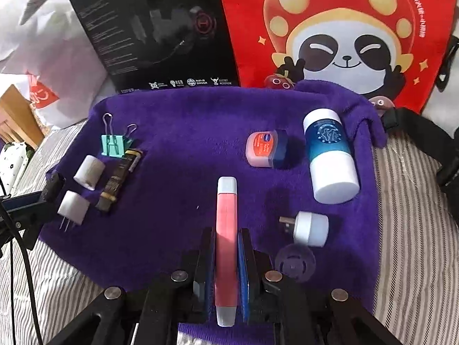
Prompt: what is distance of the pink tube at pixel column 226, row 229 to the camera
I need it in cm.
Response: Estimated at 11.4 centimetres.

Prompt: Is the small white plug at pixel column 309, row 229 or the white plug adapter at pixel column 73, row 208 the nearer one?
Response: The small white plug, by the look of it.

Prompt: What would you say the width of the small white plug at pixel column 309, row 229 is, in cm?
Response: 2.2 centimetres

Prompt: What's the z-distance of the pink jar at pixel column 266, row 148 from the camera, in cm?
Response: 17.3 centimetres or so.

